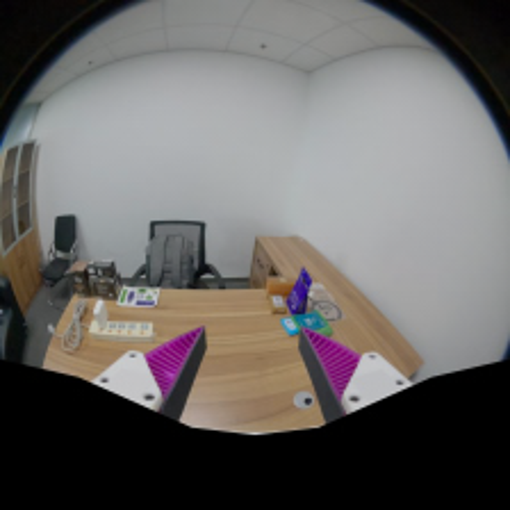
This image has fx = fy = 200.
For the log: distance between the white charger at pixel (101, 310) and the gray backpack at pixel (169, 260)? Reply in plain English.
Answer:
About 69.4 cm.
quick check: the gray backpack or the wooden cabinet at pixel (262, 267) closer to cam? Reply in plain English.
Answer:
The gray backpack is nearer.
